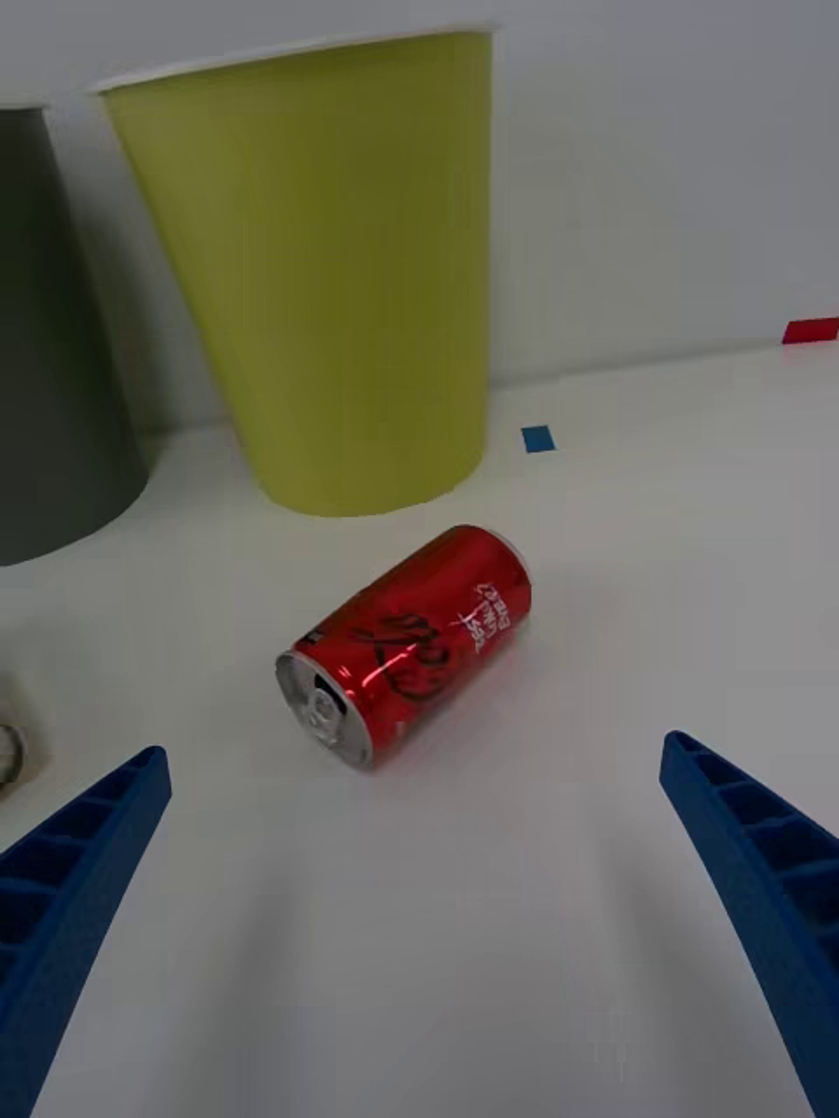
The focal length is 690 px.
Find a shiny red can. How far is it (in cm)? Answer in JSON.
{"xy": [409, 641], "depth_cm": 25.3}
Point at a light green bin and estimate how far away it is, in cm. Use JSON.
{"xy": [332, 262], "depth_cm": 32.7}
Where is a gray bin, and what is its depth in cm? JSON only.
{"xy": [53, 350], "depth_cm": 39.0}
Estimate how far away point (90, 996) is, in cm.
21.0
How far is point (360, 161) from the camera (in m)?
0.302
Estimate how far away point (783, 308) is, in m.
0.530
